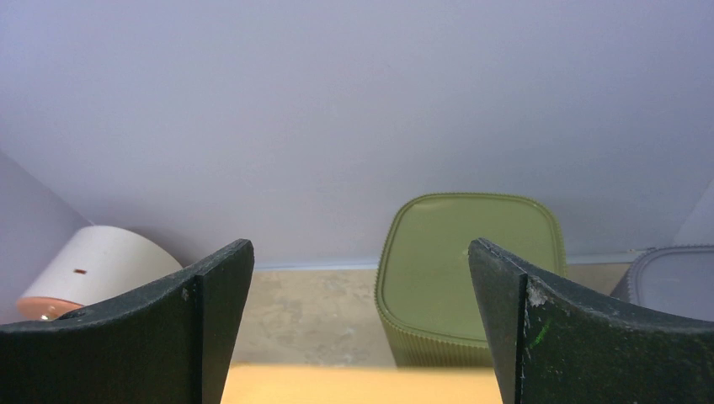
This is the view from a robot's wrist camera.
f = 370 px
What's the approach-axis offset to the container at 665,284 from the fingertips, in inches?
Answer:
approximately 2.9 inches
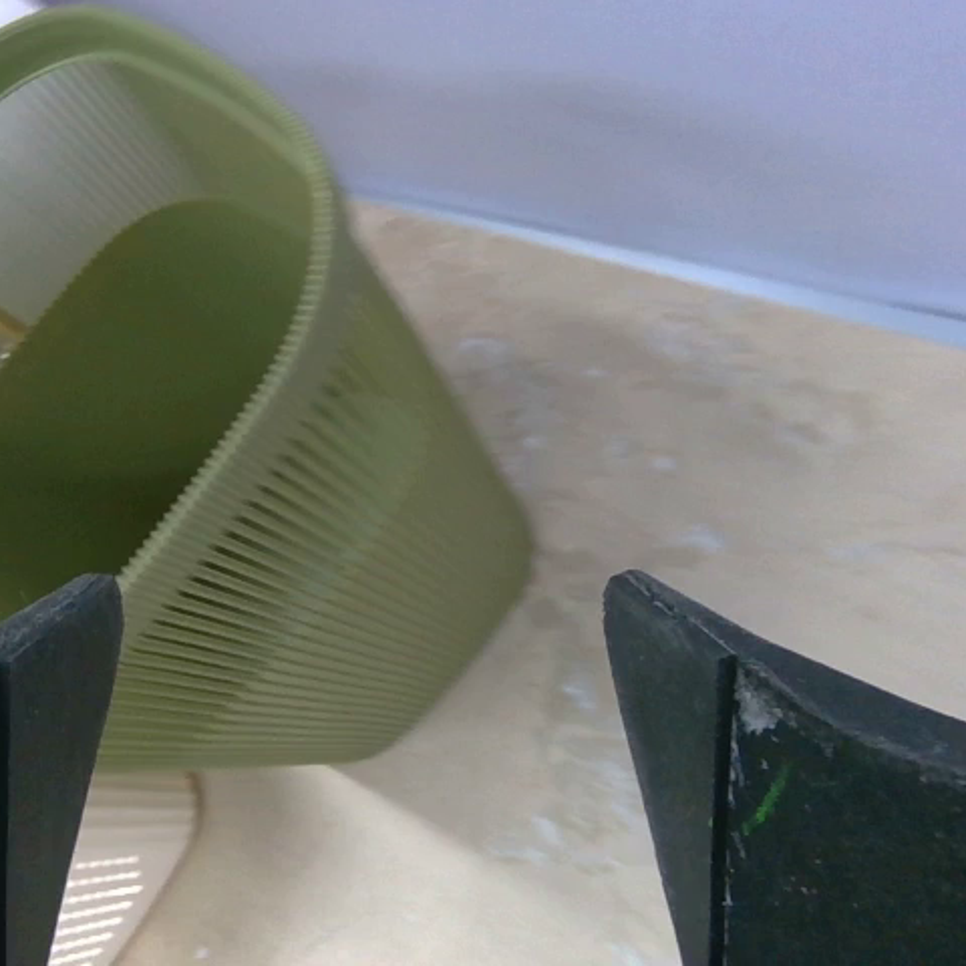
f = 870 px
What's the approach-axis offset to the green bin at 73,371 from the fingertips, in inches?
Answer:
approximately 9.9 inches
